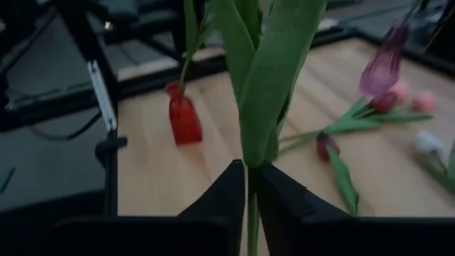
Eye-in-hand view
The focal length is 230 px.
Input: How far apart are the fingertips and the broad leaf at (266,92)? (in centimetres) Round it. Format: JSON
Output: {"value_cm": 4}
